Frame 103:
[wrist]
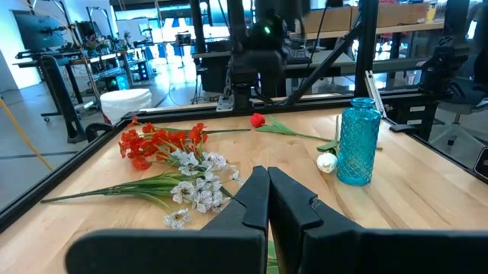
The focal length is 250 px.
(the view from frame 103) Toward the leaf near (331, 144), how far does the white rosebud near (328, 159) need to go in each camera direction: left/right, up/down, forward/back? 1.3 inches right / 0.9 inches up / 3.2 inches forward
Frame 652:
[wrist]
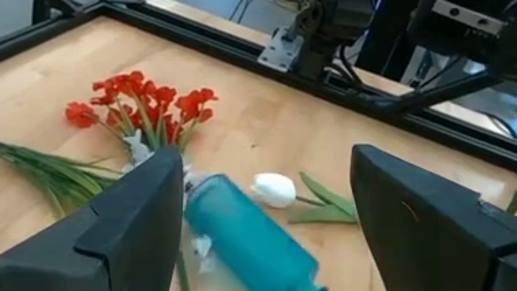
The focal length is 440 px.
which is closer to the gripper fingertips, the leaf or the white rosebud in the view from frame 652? the white rosebud
